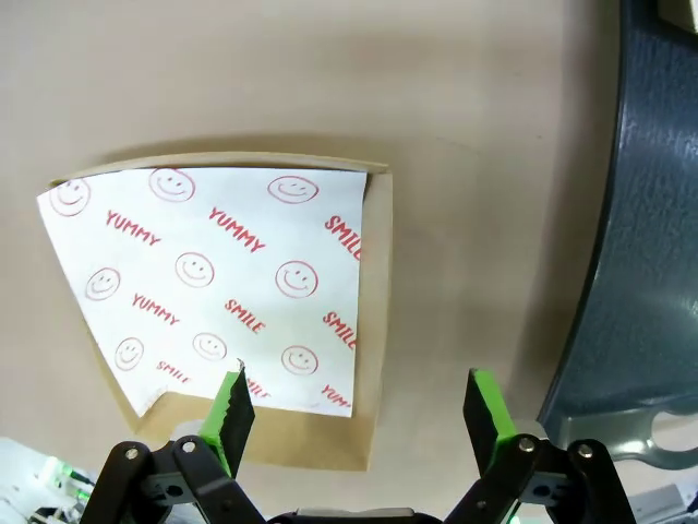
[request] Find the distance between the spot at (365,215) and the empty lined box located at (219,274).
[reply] 67 mm
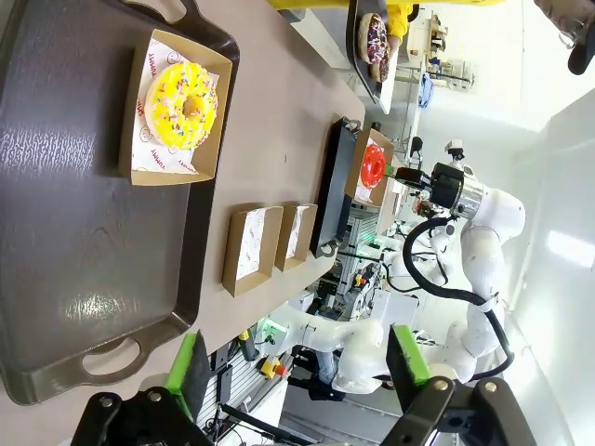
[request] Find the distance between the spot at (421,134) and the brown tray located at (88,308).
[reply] 4914 mm
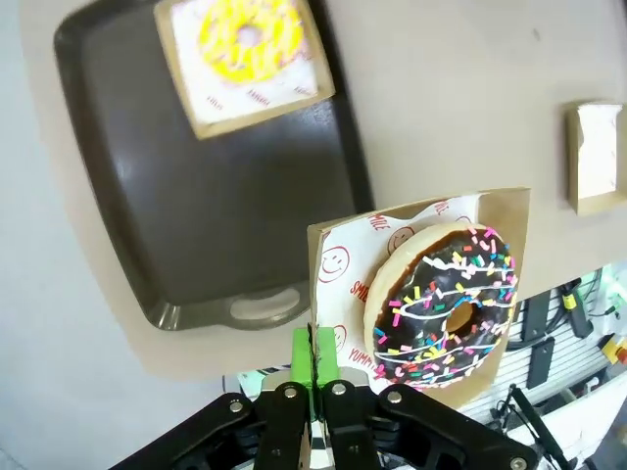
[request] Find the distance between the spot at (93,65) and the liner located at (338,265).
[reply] 349 mm
